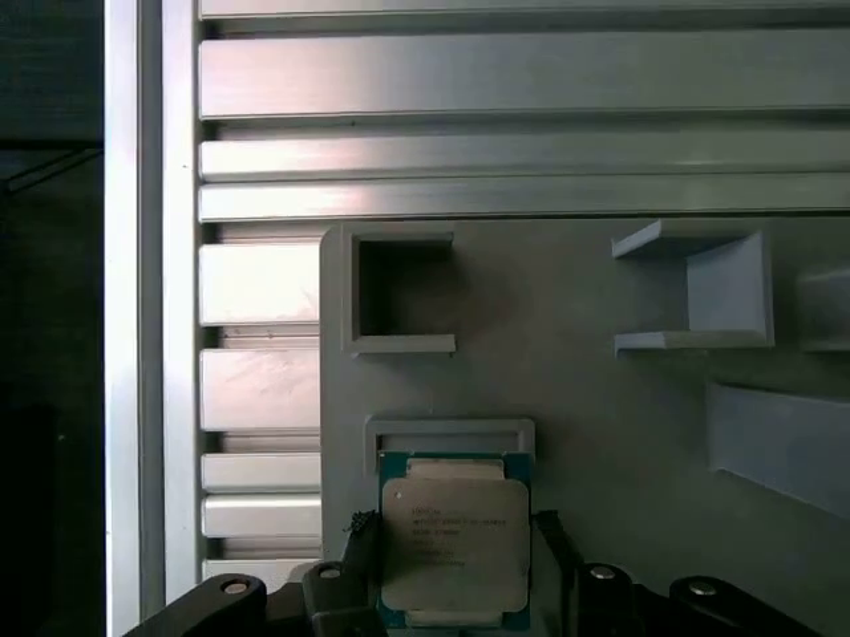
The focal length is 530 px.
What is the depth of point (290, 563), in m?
0.196
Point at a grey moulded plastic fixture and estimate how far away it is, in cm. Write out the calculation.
Position in the image: (727, 292)
Edge pixels: (689, 221), (694, 348)
Size in the image = √((694 − 689)² + (348 − 221)²) = 127 px
Physical size ≈ 3.8 cm
Distance from the camera = focal length × physical size ÷ size in the image = 530 × 3.8 ÷ 127 = 15.9 cm
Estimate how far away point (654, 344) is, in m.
0.159
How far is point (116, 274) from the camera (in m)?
0.200
